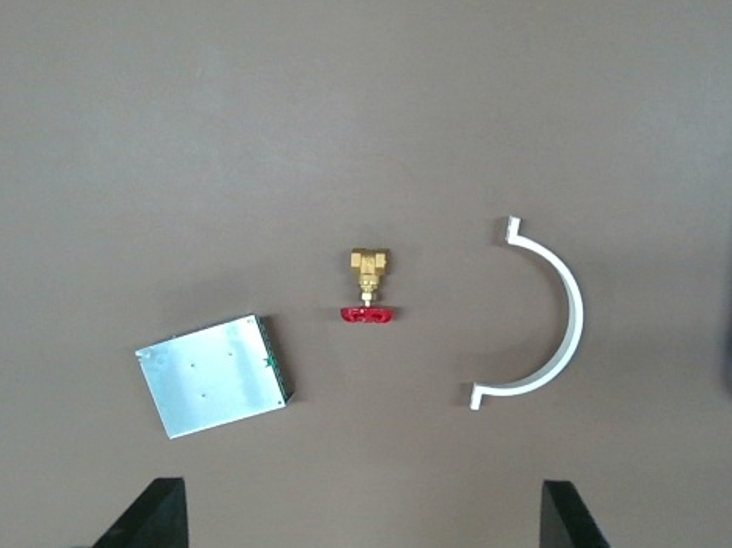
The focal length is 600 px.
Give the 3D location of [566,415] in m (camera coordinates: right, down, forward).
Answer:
(0.211, 0.149, 0.619)

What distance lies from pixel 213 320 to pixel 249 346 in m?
0.065

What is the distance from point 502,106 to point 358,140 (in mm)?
146

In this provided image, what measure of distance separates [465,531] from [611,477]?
169 millimetres

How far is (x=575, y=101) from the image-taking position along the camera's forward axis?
577 millimetres

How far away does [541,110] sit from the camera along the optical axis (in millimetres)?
581

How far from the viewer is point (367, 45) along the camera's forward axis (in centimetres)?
59.1

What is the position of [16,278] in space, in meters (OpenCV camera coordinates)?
(-0.371, 0.005, 0.659)

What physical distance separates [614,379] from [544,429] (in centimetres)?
9.0

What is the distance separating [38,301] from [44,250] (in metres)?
0.056

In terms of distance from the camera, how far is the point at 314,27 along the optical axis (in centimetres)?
59.3

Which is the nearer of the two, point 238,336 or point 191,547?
point 238,336

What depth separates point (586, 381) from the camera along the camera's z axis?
24.10 inches

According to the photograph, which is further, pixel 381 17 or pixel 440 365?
pixel 440 365

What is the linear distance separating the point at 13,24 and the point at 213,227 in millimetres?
281

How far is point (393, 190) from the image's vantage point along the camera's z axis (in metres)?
0.607

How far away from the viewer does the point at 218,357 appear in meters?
0.609

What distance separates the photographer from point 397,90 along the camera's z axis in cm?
59.4

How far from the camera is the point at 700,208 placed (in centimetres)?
57.8

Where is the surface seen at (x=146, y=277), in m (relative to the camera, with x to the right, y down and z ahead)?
(-0.229, 0.003, 0.645)
